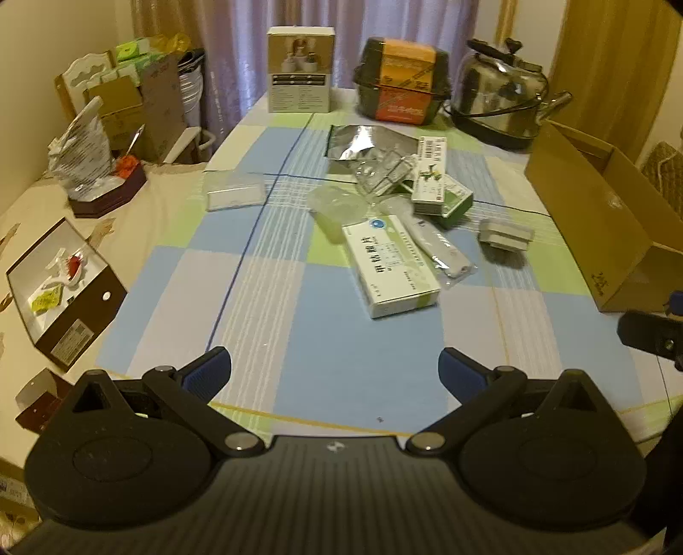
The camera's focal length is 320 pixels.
The point at column 195, row 509 is how far from the table at column 342, row 342?
Options: 8.3 cm | 14.4 cm | 25.0 cm | 43.2 cm
Answer: 25.0 cm
Need depth of the table at column 342, row 342 from the camera.
Options: 28.6 cm | 20.3 cm | 14.4 cm
Answer: 28.6 cm
how far away is the point at column 283, row 370 from the camera in this shot
Options: 26.3 cm | 44.7 cm
Answer: 26.3 cm
